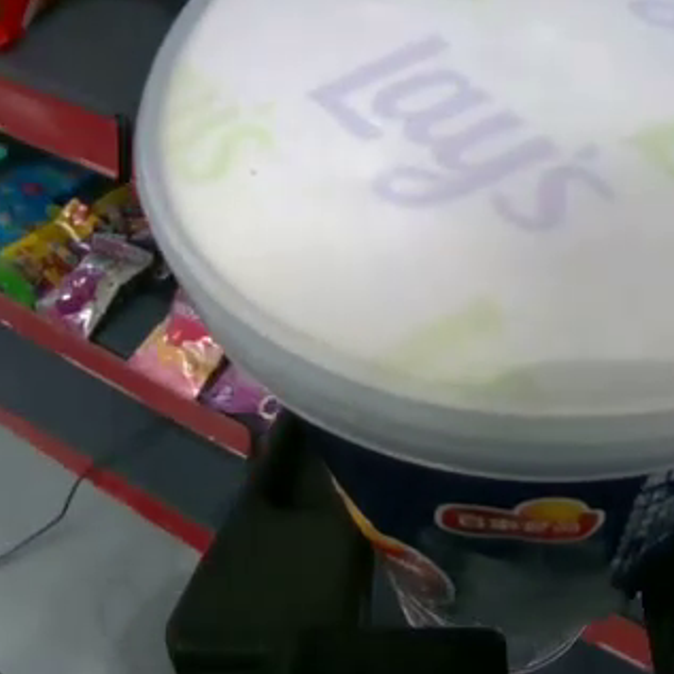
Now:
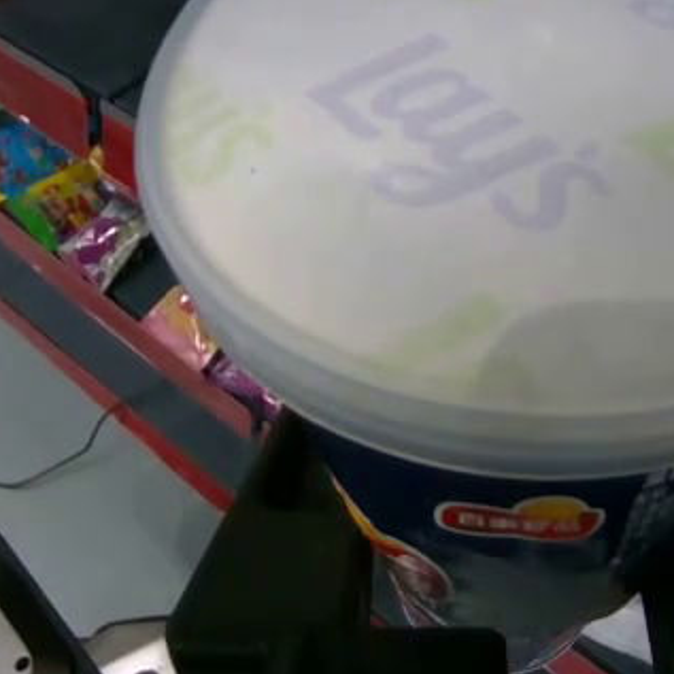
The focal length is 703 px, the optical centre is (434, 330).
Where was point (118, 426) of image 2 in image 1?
[93, 490]
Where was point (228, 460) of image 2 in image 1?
[219, 501]
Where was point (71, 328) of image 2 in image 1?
[35, 398]
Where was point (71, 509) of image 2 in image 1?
[50, 579]
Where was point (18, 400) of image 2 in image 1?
out of view
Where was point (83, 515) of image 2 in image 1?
[64, 583]
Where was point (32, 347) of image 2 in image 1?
out of view
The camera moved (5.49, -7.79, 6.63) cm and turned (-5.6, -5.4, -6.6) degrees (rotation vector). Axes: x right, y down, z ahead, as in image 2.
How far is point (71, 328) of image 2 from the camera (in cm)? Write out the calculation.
Same point in image 1: (35, 398)
Lens distortion: small
Without the rotation = (35, 398) rotated by (5.6, 5.4, 6.6) degrees = (118, 287)
Shift in x = 118 - 71 = 47 px
Pixels from centre = 118 - 434 = -316 px
Depth = (focal length · move right - pixels from centre · move ahead) / shift = (703 · 5.49 - (-316) · 6.63) / 47 = (3859.47 - (-2095.08)) / 47 = 5954.55 / 47 = 126.7 cm
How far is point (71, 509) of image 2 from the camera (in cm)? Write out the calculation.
Same point in image 1: (50, 579)
Lens distortion: small
Without the rotation = (50, 579) rotated by (5.6, 5.4, 6.6) degrees = (120, 456)
Shift in y = 456 - 509 = -53 px
Pixels from centre = 456 - 330 = 126 px
Depth = (focal length · move down - pixels from centre · move ahead) / shift = (703 · (-7.79) - 126 · 6.63) / (-53) = (-5476.37 - 835.38) / (-53) = -6311.75 / (-53) = 119.1 cm
